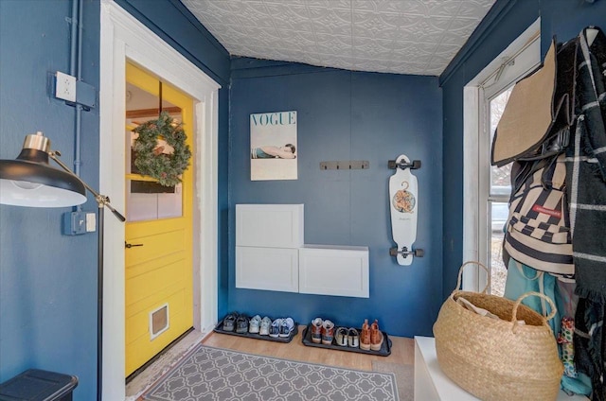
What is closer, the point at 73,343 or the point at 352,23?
the point at 73,343

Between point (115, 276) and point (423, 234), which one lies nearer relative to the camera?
point (115, 276)

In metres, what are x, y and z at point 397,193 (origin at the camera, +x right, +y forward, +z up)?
(0.82, 2.19, 0.06)

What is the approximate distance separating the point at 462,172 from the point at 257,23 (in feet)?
6.00

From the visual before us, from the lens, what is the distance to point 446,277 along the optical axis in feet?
6.77

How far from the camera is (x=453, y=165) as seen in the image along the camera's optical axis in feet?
6.42

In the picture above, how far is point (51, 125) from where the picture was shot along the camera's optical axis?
1120 millimetres

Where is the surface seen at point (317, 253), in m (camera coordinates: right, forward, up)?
(0.13, 2.17, -0.46)

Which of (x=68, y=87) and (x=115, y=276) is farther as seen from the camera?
(x=115, y=276)

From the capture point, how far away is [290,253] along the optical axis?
7.29ft

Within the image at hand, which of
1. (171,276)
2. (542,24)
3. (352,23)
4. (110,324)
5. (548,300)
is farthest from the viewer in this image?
(171,276)

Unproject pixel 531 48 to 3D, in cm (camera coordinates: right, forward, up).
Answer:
(110, 122, 73)

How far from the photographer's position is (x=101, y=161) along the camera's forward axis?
1.32 meters

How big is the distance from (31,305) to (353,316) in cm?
210

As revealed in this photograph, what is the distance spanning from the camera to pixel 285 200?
7.90 feet

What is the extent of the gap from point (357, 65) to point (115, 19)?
1684 mm

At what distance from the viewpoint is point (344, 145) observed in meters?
2.31

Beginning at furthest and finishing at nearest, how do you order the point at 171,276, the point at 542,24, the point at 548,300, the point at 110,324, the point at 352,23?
1. the point at 171,276
2. the point at 352,23
3. the point at 110,324
4. the point at 542,24
5. the point at 548,300

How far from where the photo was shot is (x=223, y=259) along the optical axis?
2.45 meters

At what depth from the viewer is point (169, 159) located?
1.82 meters

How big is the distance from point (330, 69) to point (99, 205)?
81.6 inches

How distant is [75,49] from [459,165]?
92.9 inches

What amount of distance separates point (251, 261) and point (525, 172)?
199 centimetres
